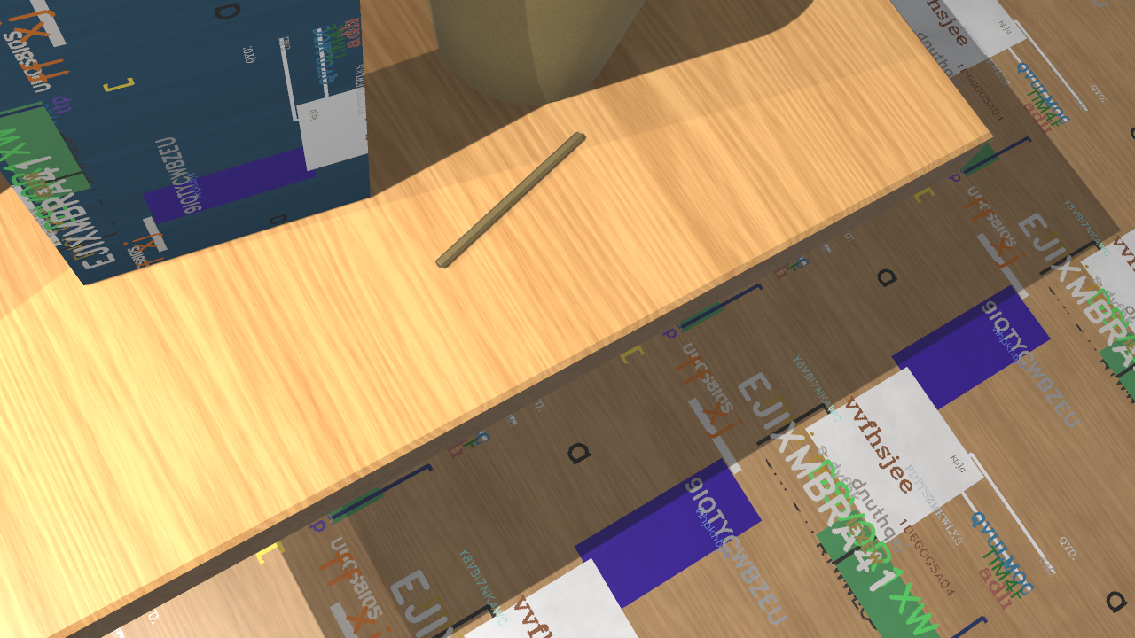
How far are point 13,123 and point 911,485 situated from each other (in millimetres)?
901

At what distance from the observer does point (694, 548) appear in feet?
3.125

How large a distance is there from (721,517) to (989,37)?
2.083 feet

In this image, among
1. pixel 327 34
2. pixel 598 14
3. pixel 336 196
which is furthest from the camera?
pixel 336 196

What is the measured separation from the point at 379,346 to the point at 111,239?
0.083 meters

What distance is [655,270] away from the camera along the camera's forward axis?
0.358m

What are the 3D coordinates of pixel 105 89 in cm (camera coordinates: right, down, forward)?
(-10.5, -5.3, 24.7)

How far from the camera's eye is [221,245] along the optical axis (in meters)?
0.339

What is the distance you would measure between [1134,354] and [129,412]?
1.039 meters

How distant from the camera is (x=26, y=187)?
0.269m

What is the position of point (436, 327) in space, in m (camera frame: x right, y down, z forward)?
(-0.041, 0.003, 0.340)

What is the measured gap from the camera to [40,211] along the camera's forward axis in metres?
0.281

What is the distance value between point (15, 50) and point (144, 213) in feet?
0.277

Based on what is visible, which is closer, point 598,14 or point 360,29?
point 360,29

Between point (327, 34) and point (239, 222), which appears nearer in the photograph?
point (327, 34)

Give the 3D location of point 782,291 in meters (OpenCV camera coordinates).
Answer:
(0.210, -0.026, 1.052)

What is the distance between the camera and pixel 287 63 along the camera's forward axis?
266 mm

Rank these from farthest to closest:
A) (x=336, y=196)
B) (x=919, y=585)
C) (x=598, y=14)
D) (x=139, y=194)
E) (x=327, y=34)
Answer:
(x=919, y=585)
(x=336, y=196)
(x=598, y=14)
(x=139, y=194)
(x=327, y=34)

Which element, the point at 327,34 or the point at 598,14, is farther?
the point at 598,14

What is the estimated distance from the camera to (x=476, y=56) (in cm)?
34.7

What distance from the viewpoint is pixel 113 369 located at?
321 mm

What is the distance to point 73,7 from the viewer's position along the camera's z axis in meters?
0.219

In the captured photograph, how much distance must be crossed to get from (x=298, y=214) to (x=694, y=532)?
684mm
